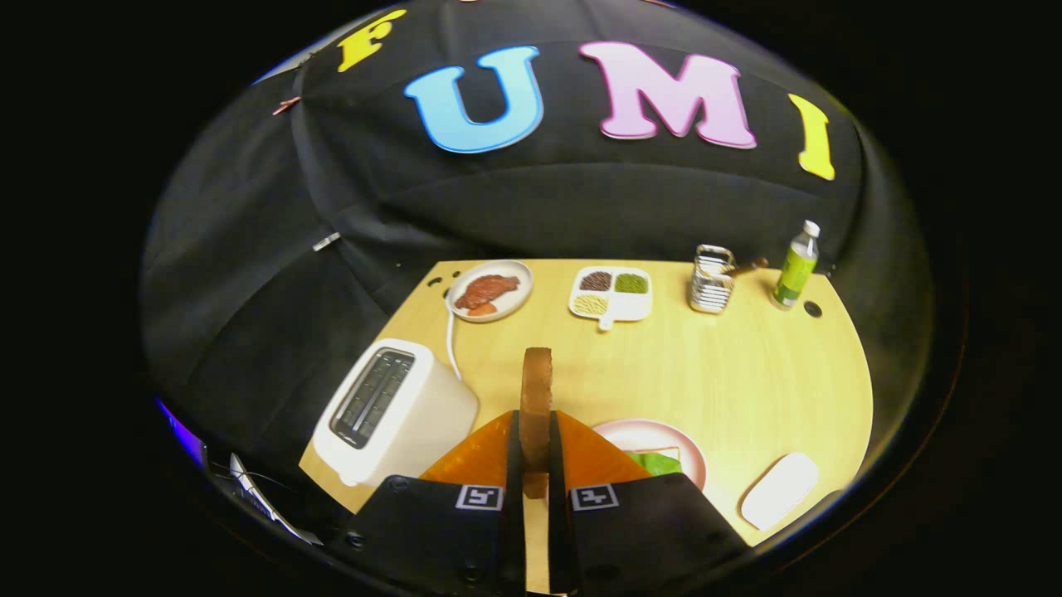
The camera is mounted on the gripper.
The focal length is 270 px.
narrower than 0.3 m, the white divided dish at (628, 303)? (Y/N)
Y
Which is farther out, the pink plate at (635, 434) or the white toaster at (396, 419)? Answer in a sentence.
The pink plate is more distant.
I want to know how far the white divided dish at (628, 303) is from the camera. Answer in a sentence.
It's about 0.488 m away.
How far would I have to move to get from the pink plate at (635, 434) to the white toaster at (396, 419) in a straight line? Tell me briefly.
Best guess: 0.288 m.
